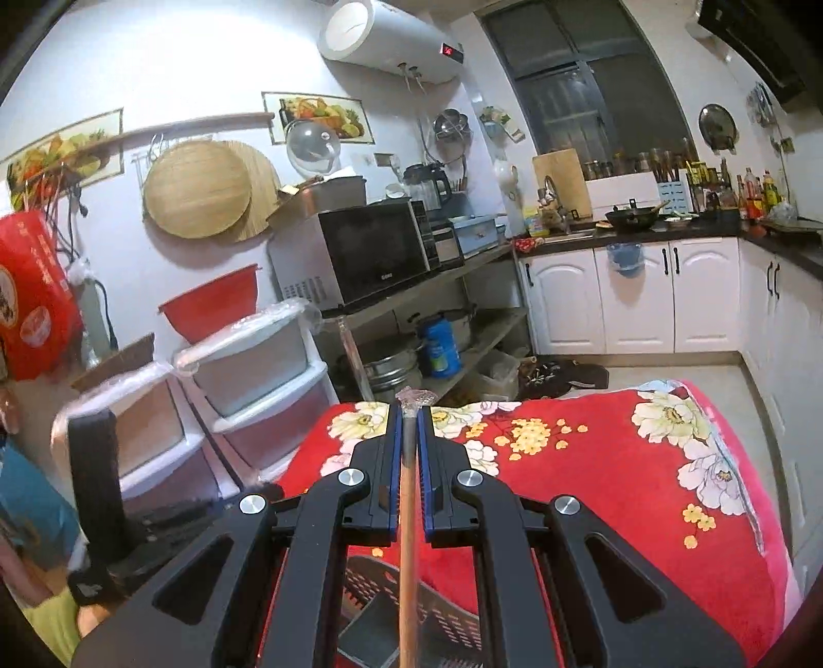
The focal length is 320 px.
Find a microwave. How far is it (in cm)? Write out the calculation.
Pixel: (347, 258)
Endpoints: (340, 209), (367, 306)
Size in the image = √((367 − 340)² + (306 − 209)²) = 101 px
True size ≈ 28.2 cm
Depth = focal length × true size ÷ size in the image = 320 × 28.2 ÷ 101 = 89.3 cm
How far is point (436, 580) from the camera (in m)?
0.276
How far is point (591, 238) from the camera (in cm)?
131.0
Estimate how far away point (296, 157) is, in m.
1.047
